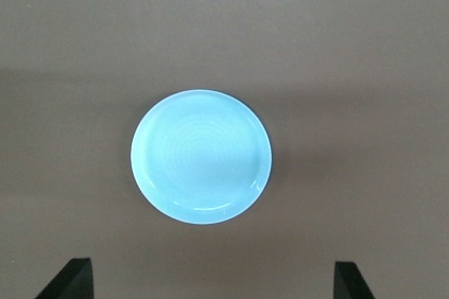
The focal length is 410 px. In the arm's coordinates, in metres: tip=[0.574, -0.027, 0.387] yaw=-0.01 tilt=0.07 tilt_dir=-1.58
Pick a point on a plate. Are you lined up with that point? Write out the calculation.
Plate: pixel (201, 146)
Where the gripper would land: (233, 114)
Offset right in the image: about -0.045 m
Offset up in the image: about -0.044 m
Image right, in the arm's axes = (cos(yaw), sin(yaw)) = (cos(-0.01), sin(-0.01)) = (1.000, -0.010)
Image up, in the arm's axes = (-sin(yaw), cos(yaw)) = (0.010, 1.000)
Move = offset right * image right + offset up * image up = -0.045 * (1.000, -0.010) + (-0.044) * (0.010, 1.000) = (-0.045, -0.044) m
Target = tip + move = (0.574, -0.027) + (-0.045, -0.044) = (0.529, -0.071) m
Distance to move = sqrt((-0.045)^2 + (-0.044)^2) = 0.063 m
Lined up (within 0.02 m)? 0.063 >= 0.02, so no
